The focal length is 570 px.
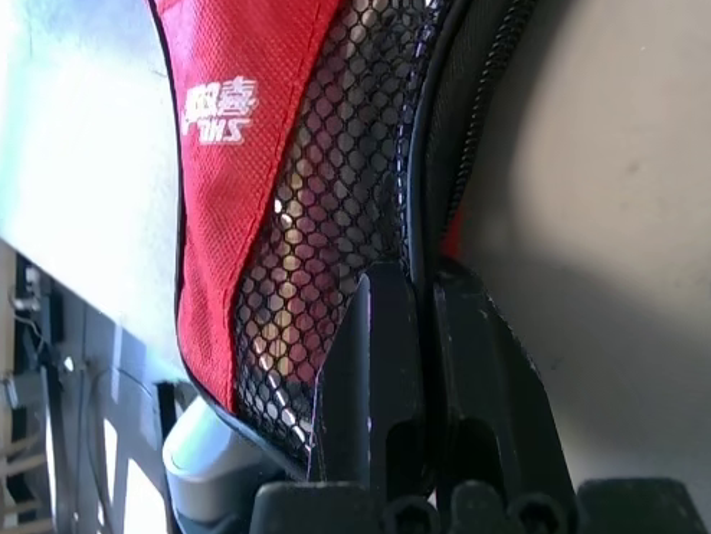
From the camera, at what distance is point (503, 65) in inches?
4.26

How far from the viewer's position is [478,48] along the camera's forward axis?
0.104 metres

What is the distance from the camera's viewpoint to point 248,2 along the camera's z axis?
5.06 inches

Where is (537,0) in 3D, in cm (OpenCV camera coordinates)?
(3.5, -5.1, 10.5)

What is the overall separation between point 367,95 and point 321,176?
0.020 meters

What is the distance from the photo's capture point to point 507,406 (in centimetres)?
7.9

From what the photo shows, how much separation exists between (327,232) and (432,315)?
1.31 inches

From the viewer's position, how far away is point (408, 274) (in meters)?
0.108

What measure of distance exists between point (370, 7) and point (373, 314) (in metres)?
0.067

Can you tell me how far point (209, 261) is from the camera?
14.0 cm

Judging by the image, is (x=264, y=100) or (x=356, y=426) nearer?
(x=356, y=426)

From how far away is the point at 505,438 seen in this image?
0.075 m

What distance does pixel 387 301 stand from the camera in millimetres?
100

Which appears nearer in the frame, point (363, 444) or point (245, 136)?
point (363, 444)

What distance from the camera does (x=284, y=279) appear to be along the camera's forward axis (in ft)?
0.417

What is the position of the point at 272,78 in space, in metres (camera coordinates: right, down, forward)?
(-0.019, -0.043, 0.127)

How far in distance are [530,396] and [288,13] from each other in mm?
96

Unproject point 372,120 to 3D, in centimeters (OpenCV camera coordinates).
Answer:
(0.4, -3.1, 11.8)

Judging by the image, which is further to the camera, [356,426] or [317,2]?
[317,2]

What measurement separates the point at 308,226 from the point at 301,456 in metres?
0.051
